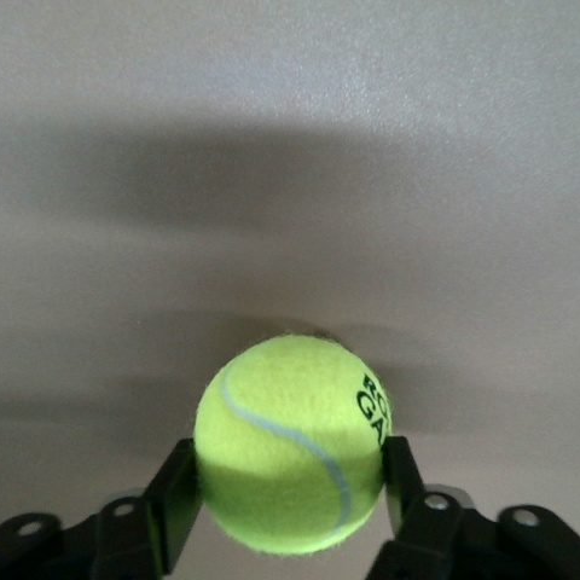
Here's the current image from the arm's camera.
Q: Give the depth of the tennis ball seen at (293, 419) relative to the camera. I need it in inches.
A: The depth is 5 inches.
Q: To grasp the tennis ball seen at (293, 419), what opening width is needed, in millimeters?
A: It measures about 57 millimeters.
